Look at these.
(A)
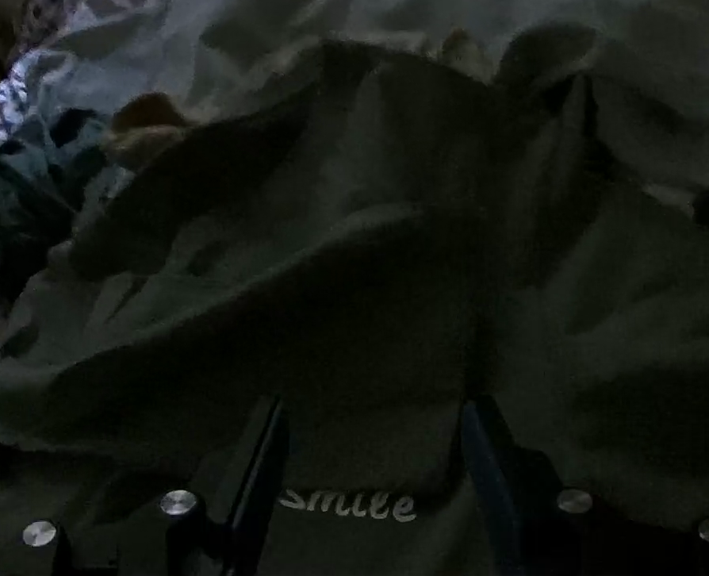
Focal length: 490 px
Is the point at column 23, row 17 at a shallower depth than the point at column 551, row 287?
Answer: no
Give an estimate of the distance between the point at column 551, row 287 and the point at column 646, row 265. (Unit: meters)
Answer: 0.054 m
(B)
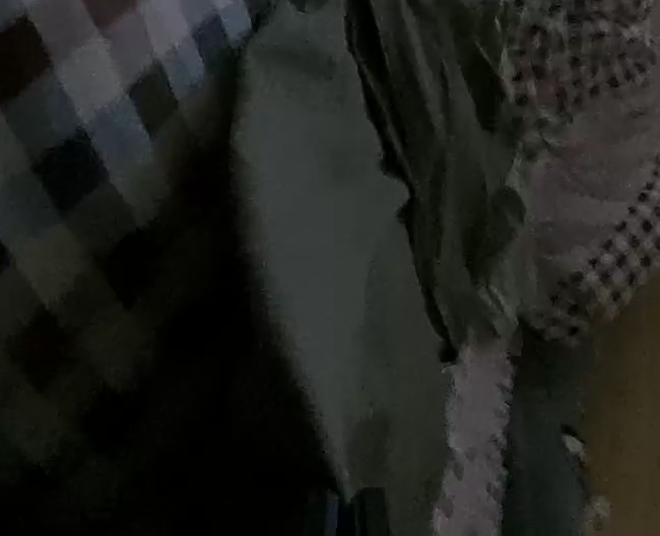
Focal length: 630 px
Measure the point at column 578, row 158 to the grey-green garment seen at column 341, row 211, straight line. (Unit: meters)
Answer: 0.888 m
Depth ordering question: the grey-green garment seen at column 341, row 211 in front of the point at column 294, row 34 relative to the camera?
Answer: no
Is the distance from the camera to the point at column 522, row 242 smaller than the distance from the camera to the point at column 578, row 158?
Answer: yes
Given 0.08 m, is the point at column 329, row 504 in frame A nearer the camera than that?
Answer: no
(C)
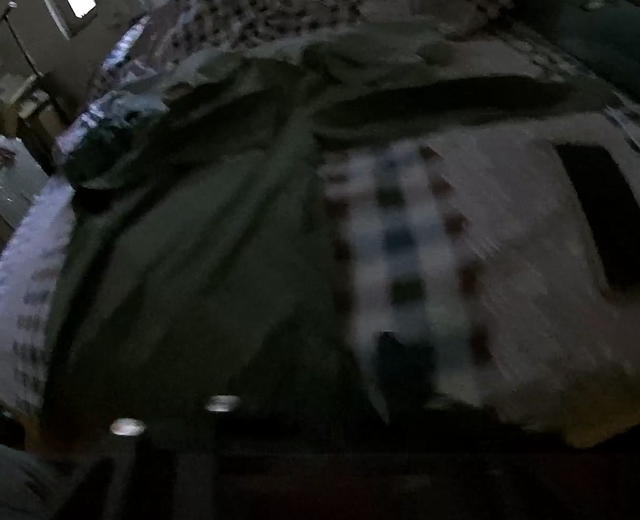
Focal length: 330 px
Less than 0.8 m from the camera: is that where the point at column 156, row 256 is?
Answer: yes
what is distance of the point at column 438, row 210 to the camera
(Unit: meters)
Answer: 0.254 m
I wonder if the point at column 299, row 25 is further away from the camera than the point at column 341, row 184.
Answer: yes
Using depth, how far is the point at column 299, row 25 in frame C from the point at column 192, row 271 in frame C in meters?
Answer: 0.699 m
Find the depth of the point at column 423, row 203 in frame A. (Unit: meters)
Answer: 0.226 m
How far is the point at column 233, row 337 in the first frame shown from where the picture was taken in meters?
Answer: 0.212 m
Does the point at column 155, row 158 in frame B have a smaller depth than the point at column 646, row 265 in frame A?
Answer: no
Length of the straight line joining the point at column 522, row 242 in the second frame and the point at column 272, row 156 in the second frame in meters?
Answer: 0.660 m
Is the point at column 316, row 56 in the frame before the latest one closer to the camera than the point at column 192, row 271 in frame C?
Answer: no
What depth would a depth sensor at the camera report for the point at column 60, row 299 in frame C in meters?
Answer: 0.361 m
